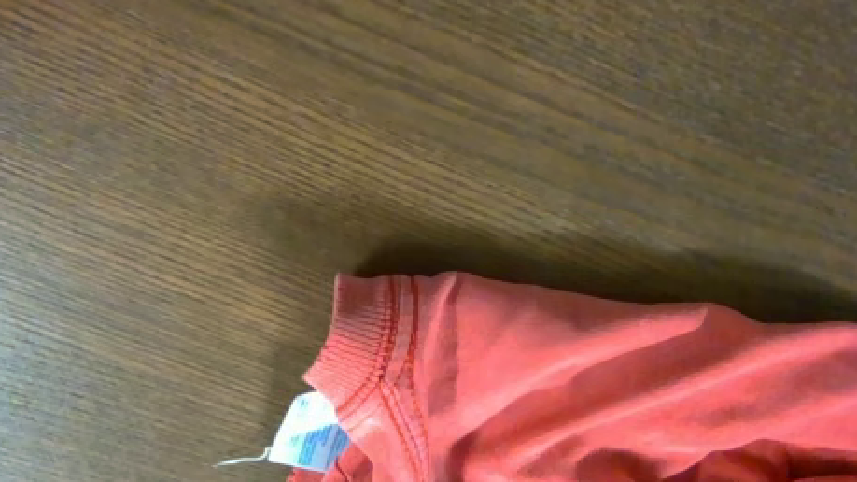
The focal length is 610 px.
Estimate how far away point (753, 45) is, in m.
0.183
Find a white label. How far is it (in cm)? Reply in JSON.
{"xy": [309, 447], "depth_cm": 19.9}
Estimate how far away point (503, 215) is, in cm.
18.9
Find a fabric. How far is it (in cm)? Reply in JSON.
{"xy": [794, 438], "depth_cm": 19.8}
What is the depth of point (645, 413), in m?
0.186
